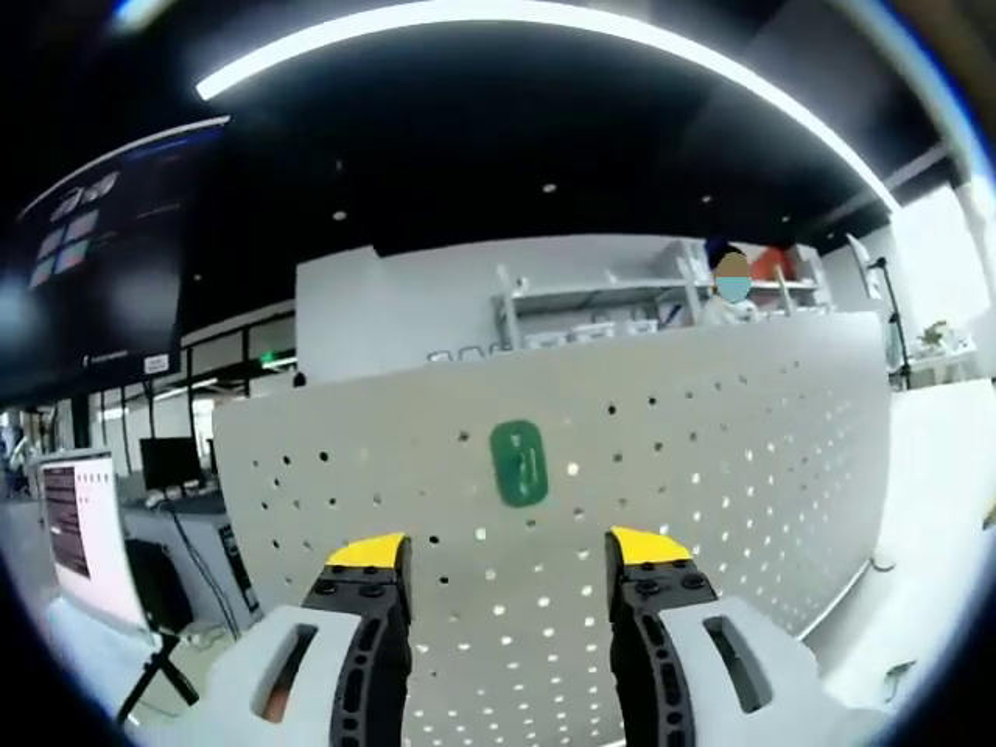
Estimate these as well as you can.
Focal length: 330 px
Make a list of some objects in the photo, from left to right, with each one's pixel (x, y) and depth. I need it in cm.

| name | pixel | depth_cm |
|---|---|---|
| green plastic oval | [517, 452] | 16.3 |
| grey metal shelf | [567, 298] | 236.5 |
| white perforated board | [763, 450] | 17.6 |

